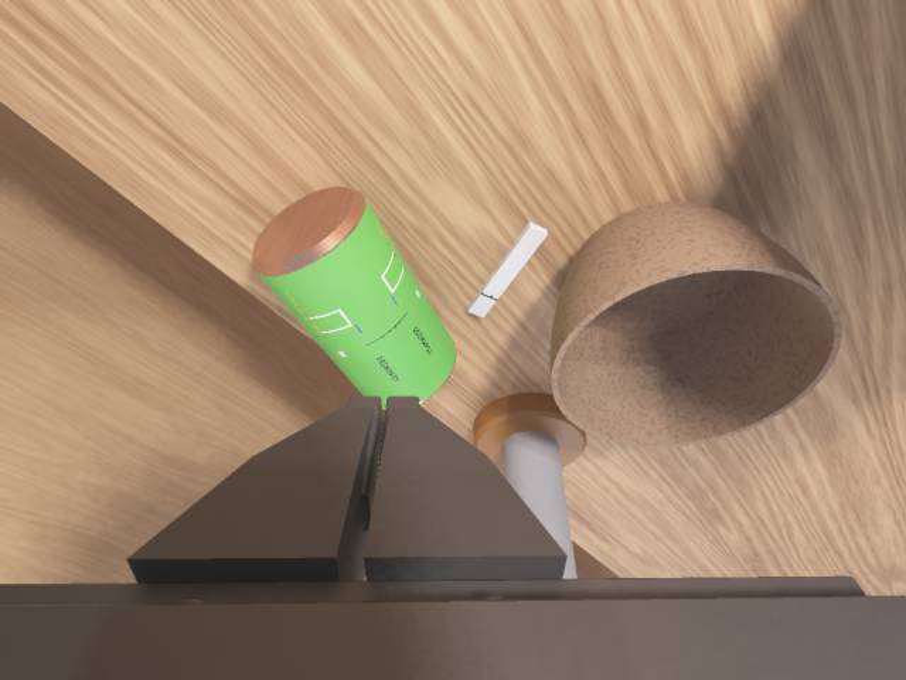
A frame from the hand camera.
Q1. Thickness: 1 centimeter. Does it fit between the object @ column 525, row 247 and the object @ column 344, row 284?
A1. Yes

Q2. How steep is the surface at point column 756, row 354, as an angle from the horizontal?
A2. 77 deg

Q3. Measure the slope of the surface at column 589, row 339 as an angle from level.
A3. 70 deg

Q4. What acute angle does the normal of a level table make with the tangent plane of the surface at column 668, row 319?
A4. 90 deg

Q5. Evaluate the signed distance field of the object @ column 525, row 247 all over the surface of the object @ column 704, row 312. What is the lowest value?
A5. 2 centimeters

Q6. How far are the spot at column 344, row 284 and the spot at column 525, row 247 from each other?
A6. 11 centimeters

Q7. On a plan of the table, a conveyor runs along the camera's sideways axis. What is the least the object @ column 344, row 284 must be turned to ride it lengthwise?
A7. 67 deg

